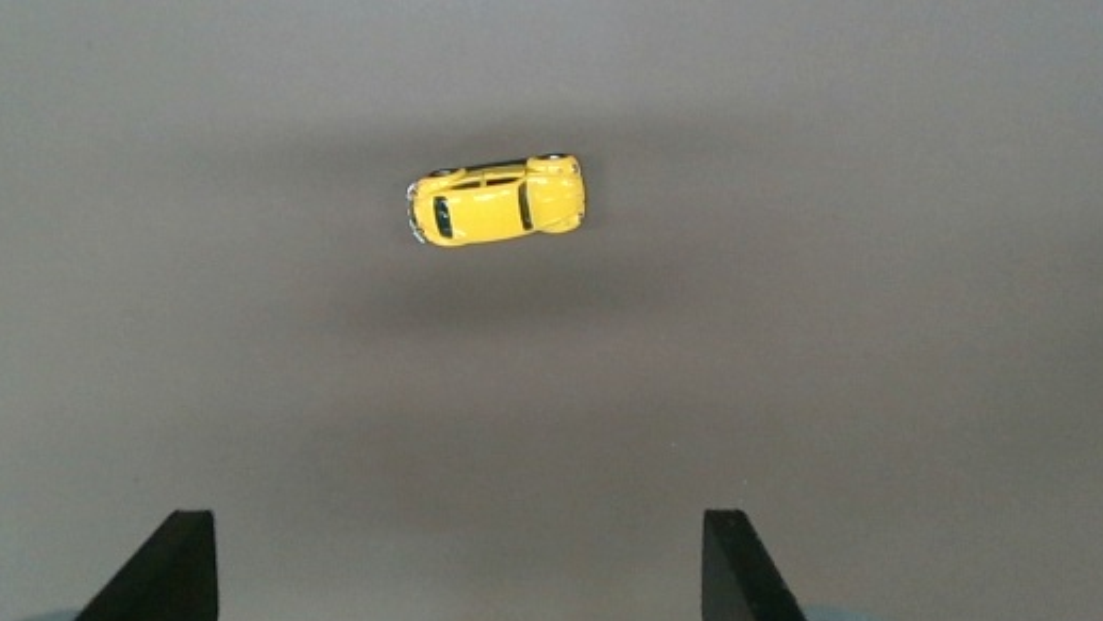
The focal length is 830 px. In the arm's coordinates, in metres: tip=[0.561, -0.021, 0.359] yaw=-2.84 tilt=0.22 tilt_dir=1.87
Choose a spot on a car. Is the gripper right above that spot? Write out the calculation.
Car: at (500, 201)
Where the gripper would land: (497, 132)
Offset right in the image ≈ 0.002 m
Offset up in the image ≈ -0.034 m
Image right, in the arm's axes = (cos(yaw), sin(yaw)) = (cos(-2.84), sin(-2.84)) = (-0.955, -0.297)
Image up, in the arm's axes = (-sin(yaw), cos(yaw)) = (0.297, -0.955)
Move = offset right * image right + offset up * image up = 0.002 * (-0.955, -0.297) + (-0.034) * (0.297, -0.955) = (-0.012, 0.032) m
Target = tip + move = (0.561, -0.021) + (-0.012, 0.032) = (0.549, 0.011) m
Length of the move = sqrt((-0.012)^2 + 0.032^2) = 0.034 m
Lined up (within 0.02 m)? 0.034 >= 0.02, so no
